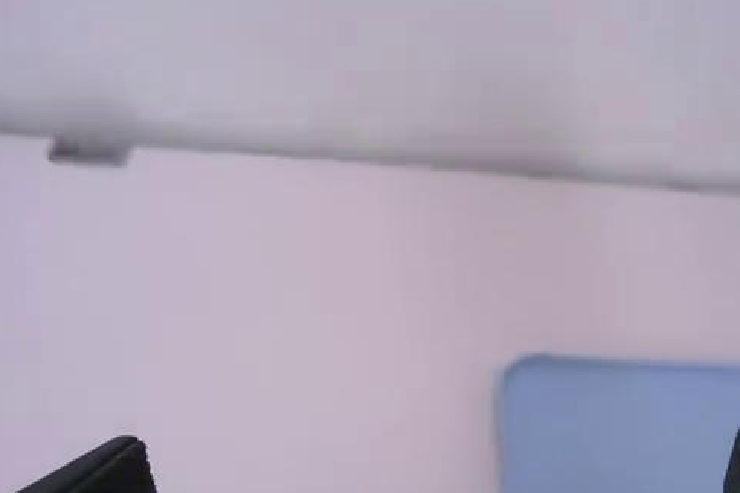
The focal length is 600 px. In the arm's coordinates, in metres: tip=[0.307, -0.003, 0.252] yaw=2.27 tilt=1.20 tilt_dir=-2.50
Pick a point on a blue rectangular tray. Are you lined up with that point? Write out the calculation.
Blue rectangular tray: pixel (653, 446)
Going straight down, the gripper lands: below the image
Gap right in the image ≈ 0.192 m
Gap up in the image ≈ 0.141 m
Image right, in the arm's axes = (cos(yaw), sin(yaw)) = (cos(2.27), sin(2.27)) = (-0.644, 0.765)
Image up, in the arm's axes = (-sin(yaw), cos(yaw)) = (-0.765, -0.644)
Move = gap right · image right + gap up · image up = 0.192 · (-0.644, 0.765) + 0.141 · (-0.765, -0.644) = (-0.232, 0.056) m
Target = tip + move = (0.307, -0.003) + (-0.232, 0.056) = (0.075, 0.053) m
Distance to move = √((-0.232)² + 0.056²) = 0.239 m
Lined up (within 0.02 m)? 0.239 ≥ 0.02, so no
